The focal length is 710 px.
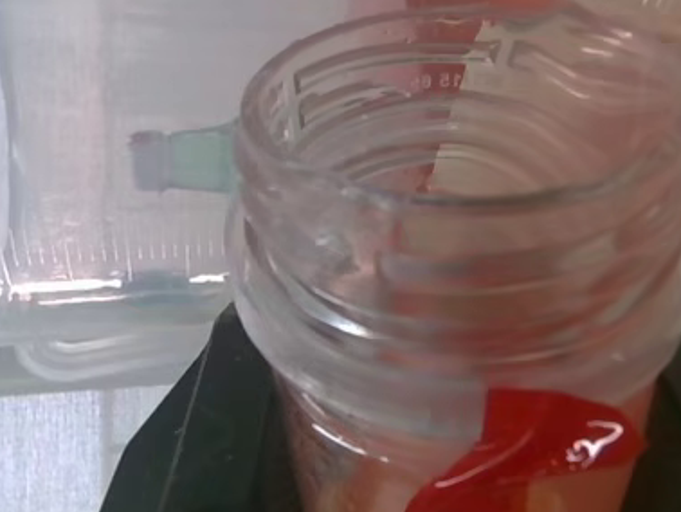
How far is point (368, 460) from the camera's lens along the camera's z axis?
0.06 meters

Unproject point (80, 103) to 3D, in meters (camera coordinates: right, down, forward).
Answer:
(-0.087, -0.051, 0.236)

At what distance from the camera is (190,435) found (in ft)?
0.21

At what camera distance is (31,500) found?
635 mm

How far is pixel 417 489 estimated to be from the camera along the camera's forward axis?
5.8cm

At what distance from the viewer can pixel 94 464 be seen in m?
0.65

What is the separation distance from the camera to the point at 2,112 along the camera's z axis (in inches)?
9.07

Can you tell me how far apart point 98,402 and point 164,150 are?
0.48 metres

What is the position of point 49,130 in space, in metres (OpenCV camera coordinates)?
(-0.096, -0.041, 0.234)

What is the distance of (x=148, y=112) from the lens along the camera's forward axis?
24.0 centimetres

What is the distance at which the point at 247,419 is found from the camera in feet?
0.21

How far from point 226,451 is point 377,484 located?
0.01 m

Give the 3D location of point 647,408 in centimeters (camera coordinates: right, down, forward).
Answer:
(2.8, 1.4, 6.5)

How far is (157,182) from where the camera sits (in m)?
0.24
